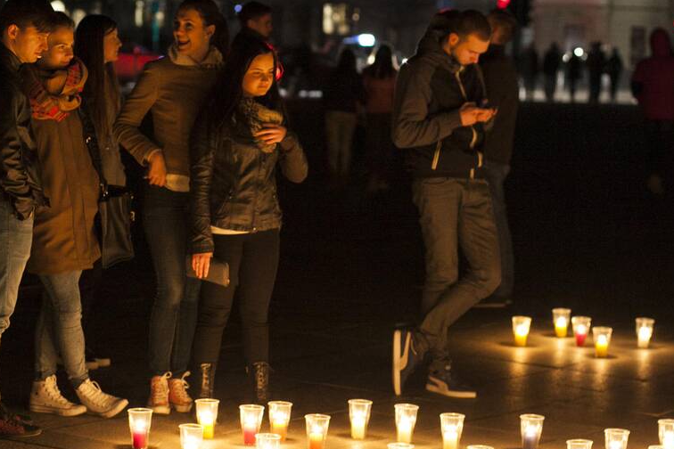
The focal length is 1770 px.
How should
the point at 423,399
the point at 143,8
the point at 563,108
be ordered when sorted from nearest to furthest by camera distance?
the point at 423,399 → the point at 563,108 → the point at 143,8

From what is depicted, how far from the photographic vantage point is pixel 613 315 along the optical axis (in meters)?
12.7

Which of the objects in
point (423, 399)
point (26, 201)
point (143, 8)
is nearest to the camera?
point (26, 201)

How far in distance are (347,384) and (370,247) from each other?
7.23 metres

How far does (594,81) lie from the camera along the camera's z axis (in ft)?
179

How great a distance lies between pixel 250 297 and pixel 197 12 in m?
1.41

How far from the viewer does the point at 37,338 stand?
28.5ft

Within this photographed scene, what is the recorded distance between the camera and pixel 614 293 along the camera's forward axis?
45.7ft

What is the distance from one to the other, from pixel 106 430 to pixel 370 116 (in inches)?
607

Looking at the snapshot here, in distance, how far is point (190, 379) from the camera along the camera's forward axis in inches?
357

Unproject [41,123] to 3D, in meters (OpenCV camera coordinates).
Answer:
(-1.37, -0.47, 8.19)

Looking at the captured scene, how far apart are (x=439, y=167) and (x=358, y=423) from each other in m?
1.69

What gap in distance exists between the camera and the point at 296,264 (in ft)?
50.6

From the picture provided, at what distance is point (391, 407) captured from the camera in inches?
361

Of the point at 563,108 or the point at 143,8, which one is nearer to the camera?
the point at 563,108

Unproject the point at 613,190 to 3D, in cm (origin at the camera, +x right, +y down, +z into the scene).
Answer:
(385, -48, 2483)

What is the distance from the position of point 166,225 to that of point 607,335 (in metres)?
3.40

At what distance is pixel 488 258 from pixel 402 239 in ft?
27.5

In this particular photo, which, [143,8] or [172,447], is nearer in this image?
[172,447]

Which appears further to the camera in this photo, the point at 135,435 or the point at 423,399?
the point at 423,399

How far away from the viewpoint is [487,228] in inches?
372

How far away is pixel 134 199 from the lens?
919 centimetres

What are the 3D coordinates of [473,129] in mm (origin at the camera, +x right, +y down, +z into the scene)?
(723, -501, 9406)
